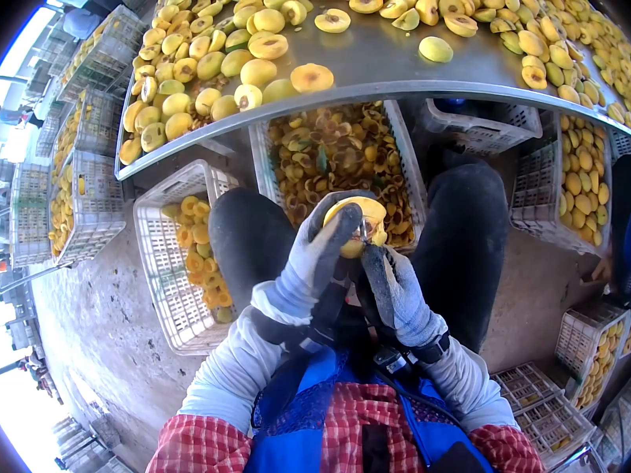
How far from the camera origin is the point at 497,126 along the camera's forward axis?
43.1 cm

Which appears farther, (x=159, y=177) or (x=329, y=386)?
(x=159, y=177)

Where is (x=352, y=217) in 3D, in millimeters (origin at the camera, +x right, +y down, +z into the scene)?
(34, -18, 223)

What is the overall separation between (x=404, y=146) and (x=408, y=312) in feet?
1.24

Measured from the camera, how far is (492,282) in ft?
0.91

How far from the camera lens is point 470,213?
0.890 feet

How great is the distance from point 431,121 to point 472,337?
50.6 cm

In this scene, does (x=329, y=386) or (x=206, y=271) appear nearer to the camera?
(x=329, y=386)

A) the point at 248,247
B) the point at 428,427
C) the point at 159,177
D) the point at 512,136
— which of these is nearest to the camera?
the point at 428,427

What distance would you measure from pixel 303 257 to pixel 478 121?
21.40 inches

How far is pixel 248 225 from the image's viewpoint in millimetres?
398

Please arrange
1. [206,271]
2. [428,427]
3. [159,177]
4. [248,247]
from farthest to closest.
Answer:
[159,177] → [206,271] → [248,247] → [428,427]

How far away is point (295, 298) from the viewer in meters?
0.26

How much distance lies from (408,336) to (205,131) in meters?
0.45

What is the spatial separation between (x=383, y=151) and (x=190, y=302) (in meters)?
0.81

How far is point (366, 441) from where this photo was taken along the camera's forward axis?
0.16 meters

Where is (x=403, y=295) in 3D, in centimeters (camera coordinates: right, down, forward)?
(9.2, 6.2, 23.6)

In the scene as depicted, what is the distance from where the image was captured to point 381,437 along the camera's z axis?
167 mm

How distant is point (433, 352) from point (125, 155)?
27.02 inches

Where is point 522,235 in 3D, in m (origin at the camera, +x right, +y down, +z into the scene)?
(0.745, -0.013, 0.636)

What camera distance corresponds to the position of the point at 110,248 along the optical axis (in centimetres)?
104.6

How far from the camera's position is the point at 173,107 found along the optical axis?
0.39 metres
